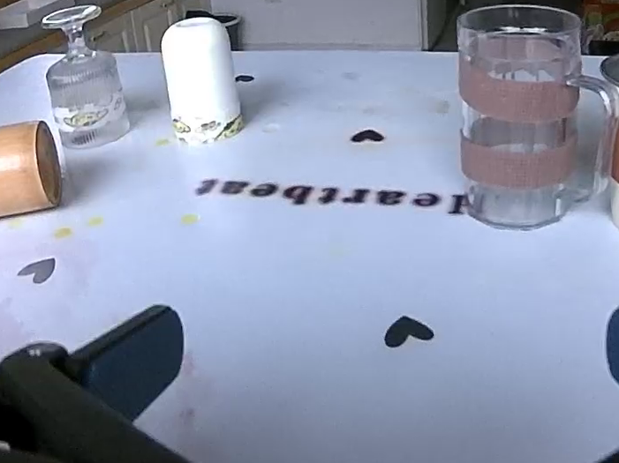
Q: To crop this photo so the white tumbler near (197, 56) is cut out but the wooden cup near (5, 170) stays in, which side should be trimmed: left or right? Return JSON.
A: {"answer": "right"}
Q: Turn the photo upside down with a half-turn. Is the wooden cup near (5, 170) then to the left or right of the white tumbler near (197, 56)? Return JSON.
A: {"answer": "right"}
